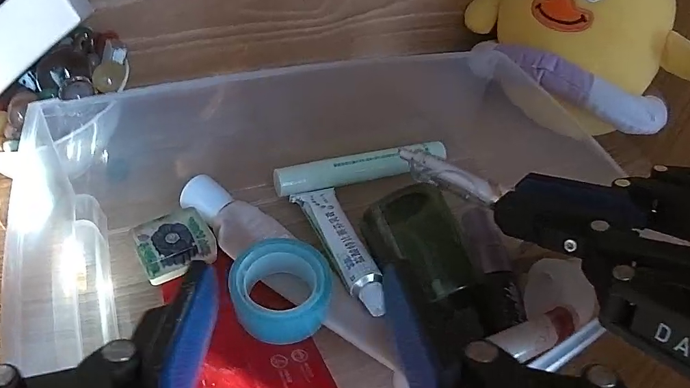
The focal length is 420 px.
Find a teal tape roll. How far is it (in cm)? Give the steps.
Location: (276, 254)
Endpoints: (229, 291), (331, 291)
Span in the image = 331 - 229 = 102 px
Real span: about 3.8 cm
Depth = focal length * real span / span in the image = 420 * 3.8 / 102 = 15.6 cm
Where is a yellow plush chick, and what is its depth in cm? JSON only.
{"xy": [580, 11], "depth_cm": 22.6}
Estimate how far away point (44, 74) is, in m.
0.190
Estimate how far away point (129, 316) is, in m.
0.171
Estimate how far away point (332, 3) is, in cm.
29.9
